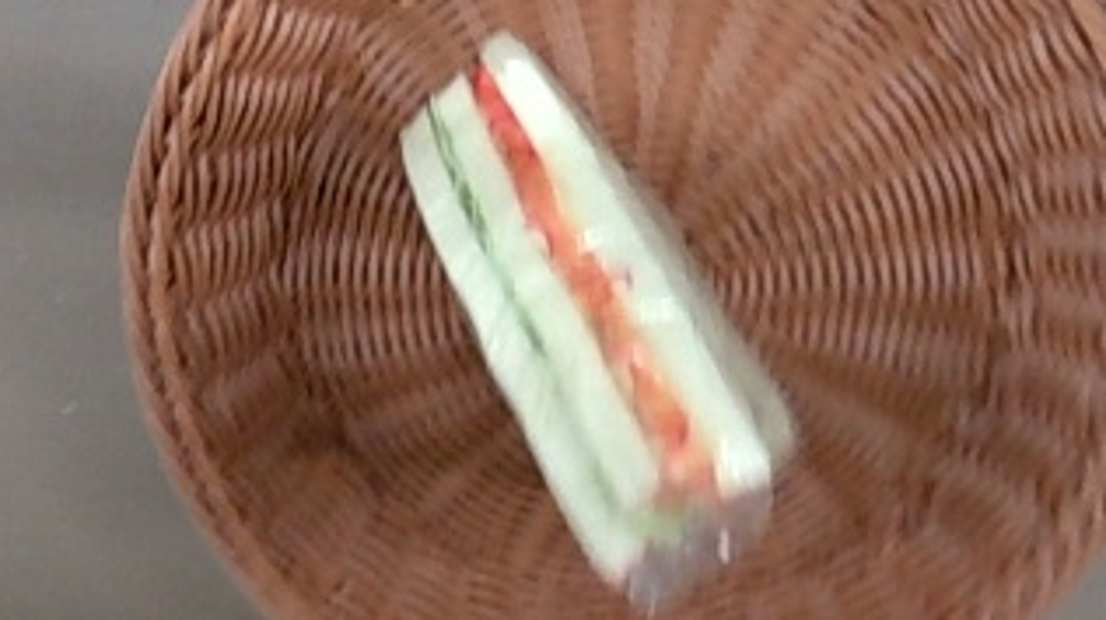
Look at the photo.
- Does the sandwich at [656, 429] surpass 8 cm in width?
A: Yes
B: No
- B
- Which of these is closer to the viewer: the sandwich at [656, 429] or the reddish-brown woven basket at [820, 1]?
A: the sandwich
B: the reddish-brown woven basket
- A
